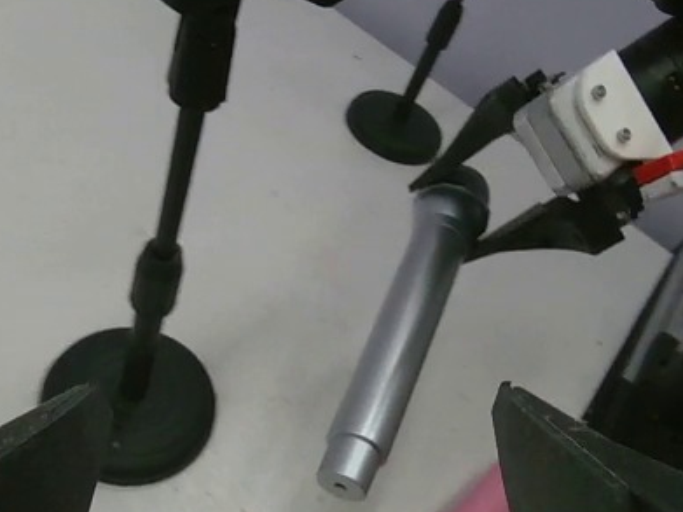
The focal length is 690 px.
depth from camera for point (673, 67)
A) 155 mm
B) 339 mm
B

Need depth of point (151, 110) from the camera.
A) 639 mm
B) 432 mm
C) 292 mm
A

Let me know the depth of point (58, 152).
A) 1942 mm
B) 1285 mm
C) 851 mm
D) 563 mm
D

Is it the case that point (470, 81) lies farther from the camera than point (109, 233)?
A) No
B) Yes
B

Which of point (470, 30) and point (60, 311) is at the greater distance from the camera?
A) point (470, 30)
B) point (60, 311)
A

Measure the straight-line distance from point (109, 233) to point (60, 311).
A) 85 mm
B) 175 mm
A

